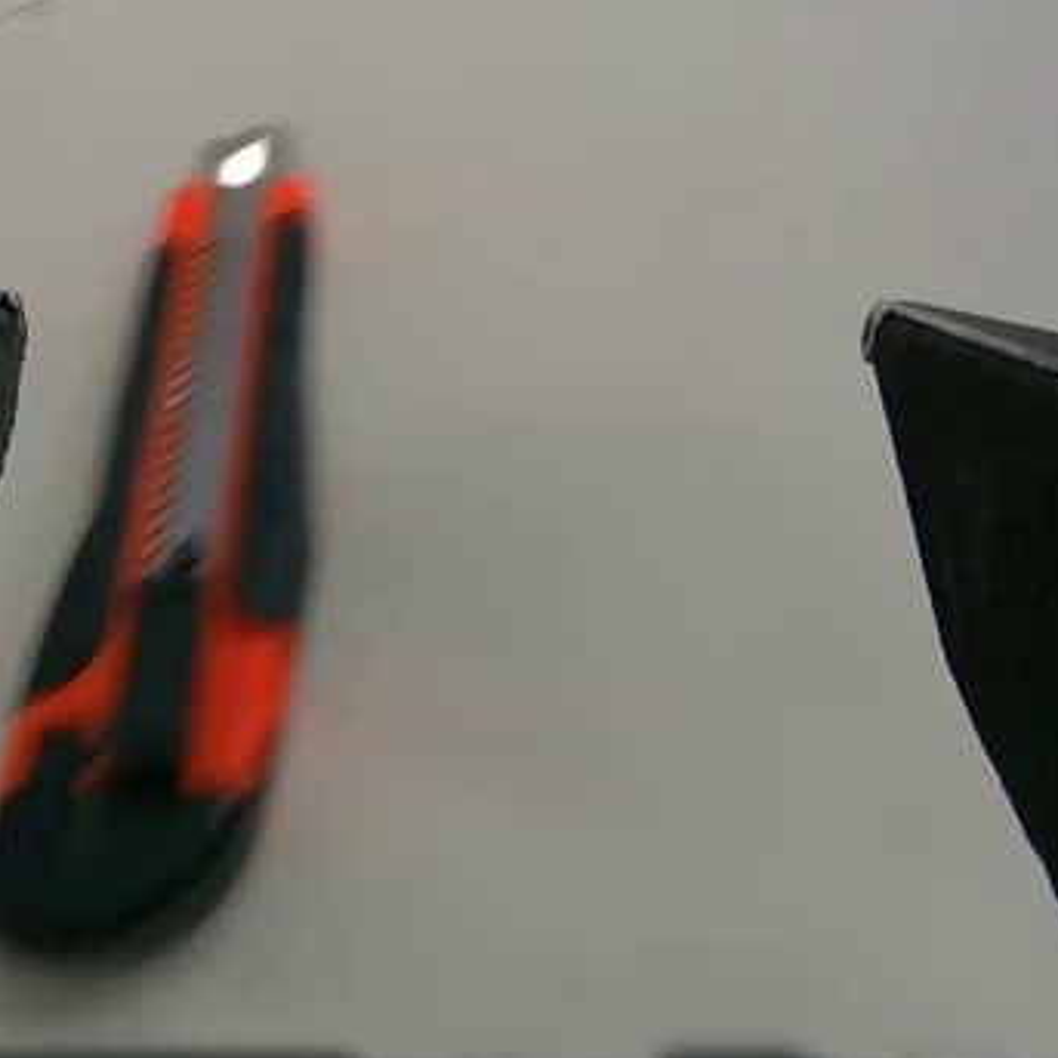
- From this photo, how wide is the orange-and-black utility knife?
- approximately 3.5 cm
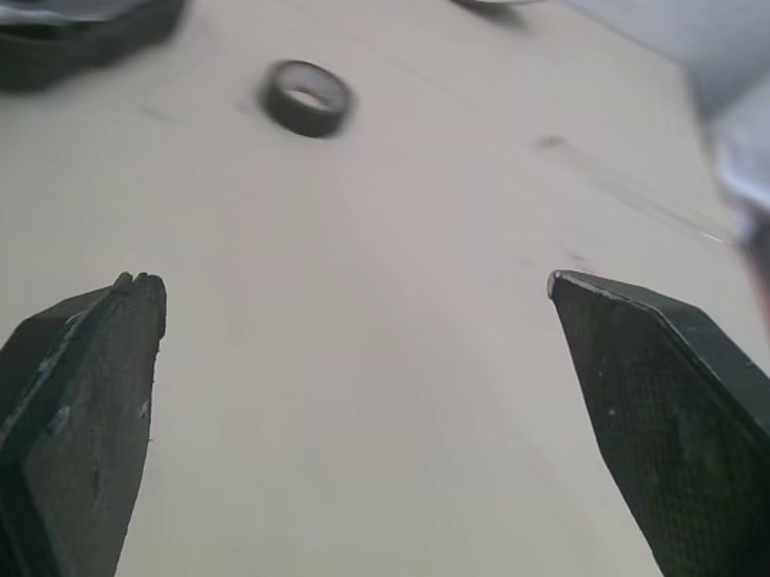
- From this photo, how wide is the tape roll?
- approximately 4.5 cm
